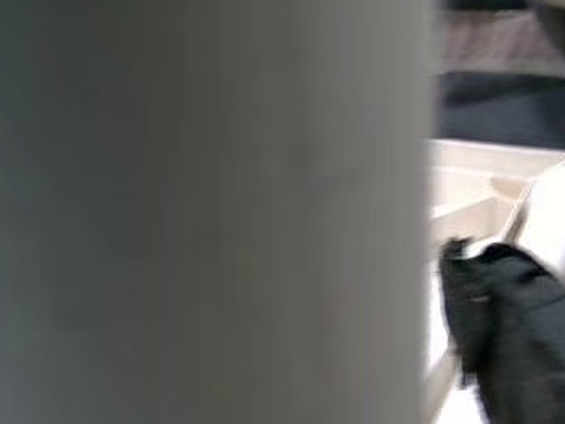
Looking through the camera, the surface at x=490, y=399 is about 8.7 cm away.
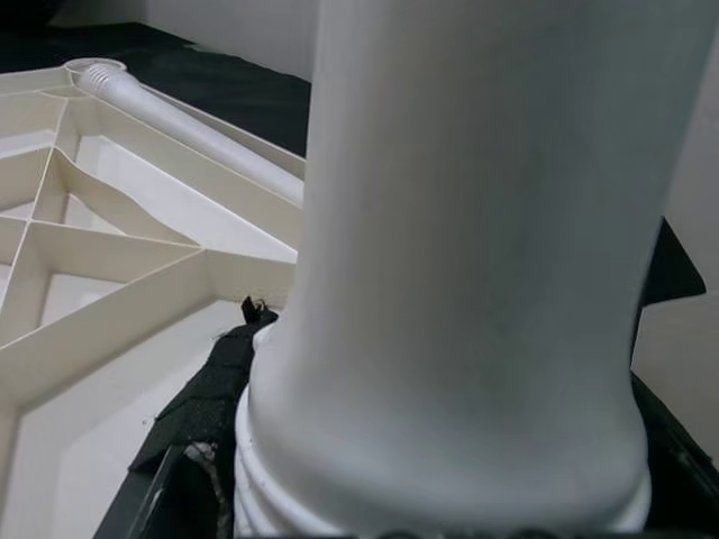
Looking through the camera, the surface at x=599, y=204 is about 4.8 cm away.
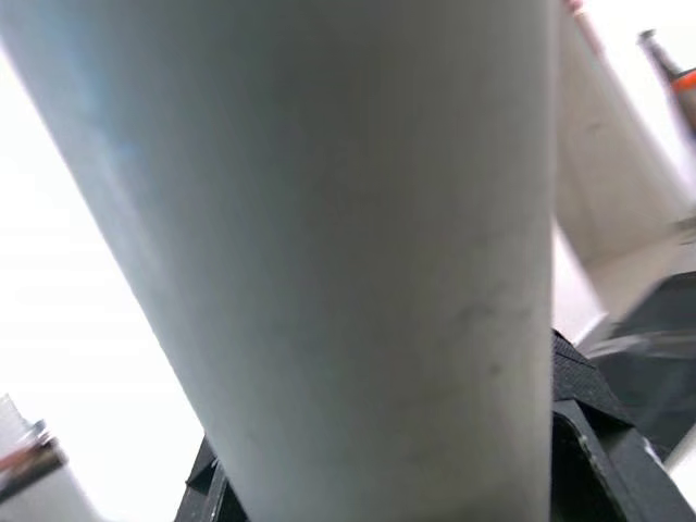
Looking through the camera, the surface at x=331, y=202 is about 4.6 cm away.
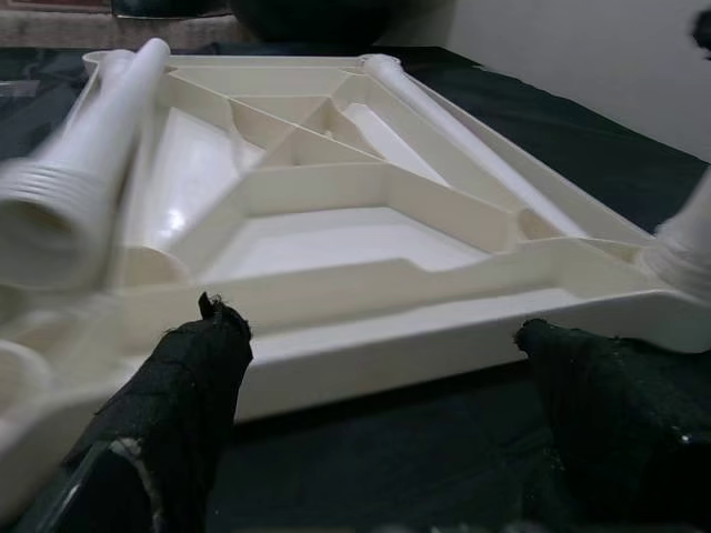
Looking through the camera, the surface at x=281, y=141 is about 33.3 cm away.
